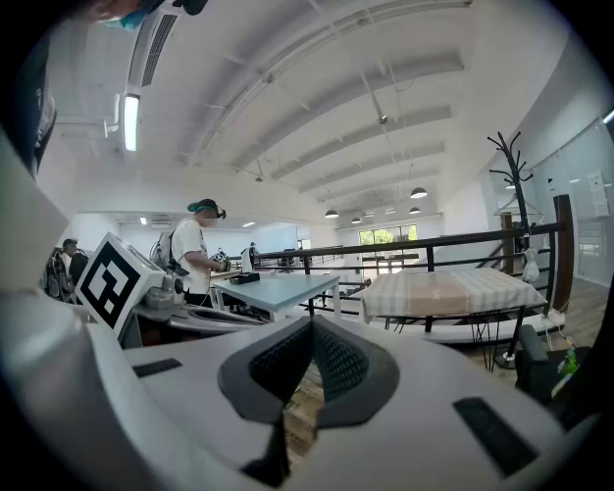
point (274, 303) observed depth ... 86 centimeters.
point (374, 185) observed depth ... 466 centimeters.
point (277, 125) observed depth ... 249 centimeters.
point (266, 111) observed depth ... 210 centimeters.
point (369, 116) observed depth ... 228 centimeters.
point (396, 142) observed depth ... 289 centimeters.
